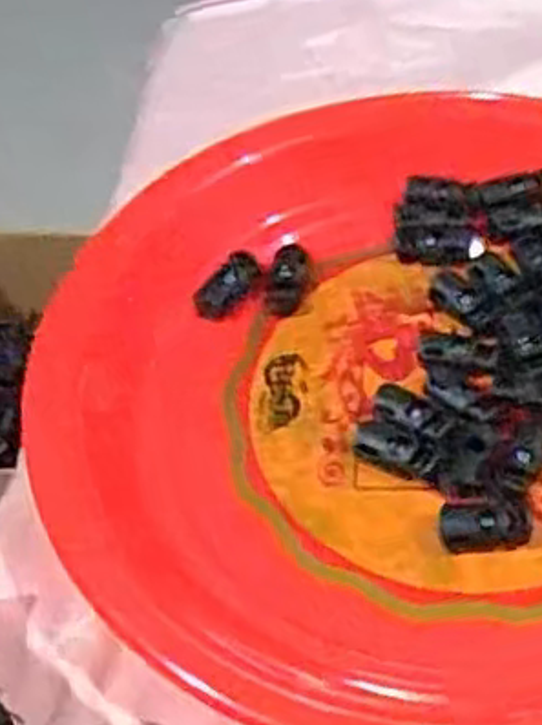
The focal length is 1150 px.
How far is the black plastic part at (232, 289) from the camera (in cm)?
40.8
